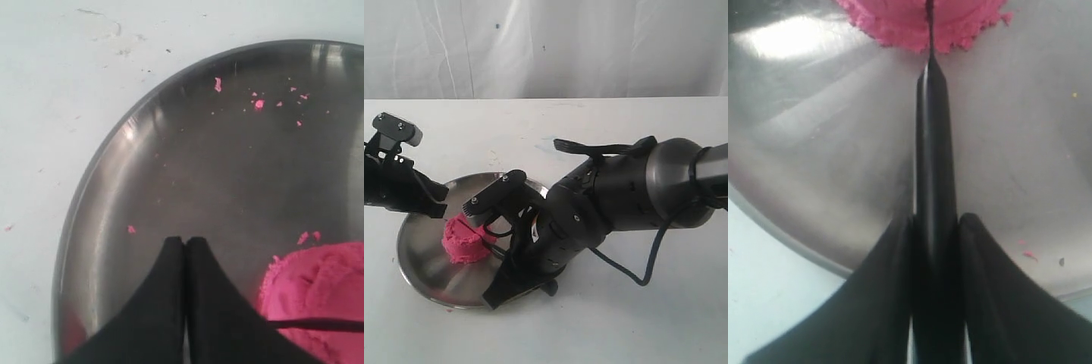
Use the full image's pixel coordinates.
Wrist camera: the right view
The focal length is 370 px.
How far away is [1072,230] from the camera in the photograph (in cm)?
15.7

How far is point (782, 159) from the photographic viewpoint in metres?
0.156

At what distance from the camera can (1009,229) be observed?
0.158m

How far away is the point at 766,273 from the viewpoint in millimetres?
168

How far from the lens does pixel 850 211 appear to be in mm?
154

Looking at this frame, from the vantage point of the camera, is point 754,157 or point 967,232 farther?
point 754,157

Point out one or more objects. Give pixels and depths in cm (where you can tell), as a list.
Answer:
- black knife (933, 152): 11.9 cm
- dough (917, 23)

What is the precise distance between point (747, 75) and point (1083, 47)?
0.145 meters

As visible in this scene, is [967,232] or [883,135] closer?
[967,232]

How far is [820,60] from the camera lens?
15.9 centimetres

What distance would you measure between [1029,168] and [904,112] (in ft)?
0.194

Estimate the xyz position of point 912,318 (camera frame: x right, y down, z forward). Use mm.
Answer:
(1, 25, 70)

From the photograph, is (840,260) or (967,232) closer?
(967,232)

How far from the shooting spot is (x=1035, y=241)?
0.515ft

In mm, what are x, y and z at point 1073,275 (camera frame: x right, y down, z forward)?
(68, 39, 155)

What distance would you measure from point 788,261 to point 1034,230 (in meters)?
0.106

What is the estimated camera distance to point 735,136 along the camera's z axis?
0.156 metres

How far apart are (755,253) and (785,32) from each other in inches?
3.75
